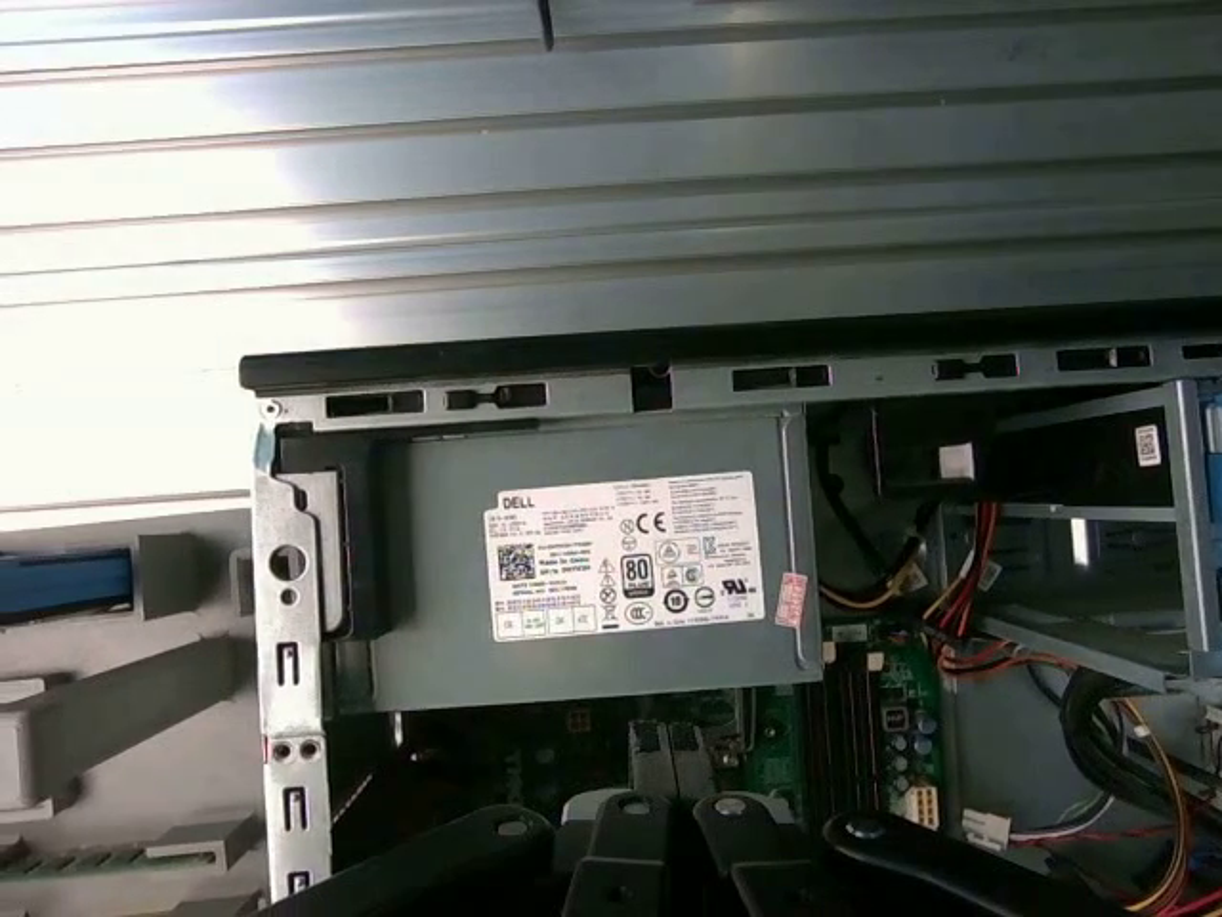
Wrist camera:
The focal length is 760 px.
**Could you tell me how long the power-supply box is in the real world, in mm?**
approx. 122 millimeters

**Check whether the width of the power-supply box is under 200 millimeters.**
yes

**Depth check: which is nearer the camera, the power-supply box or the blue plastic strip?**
the power-supply box

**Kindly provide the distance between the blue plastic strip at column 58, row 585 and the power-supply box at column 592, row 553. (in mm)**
approx. 221 millimeters

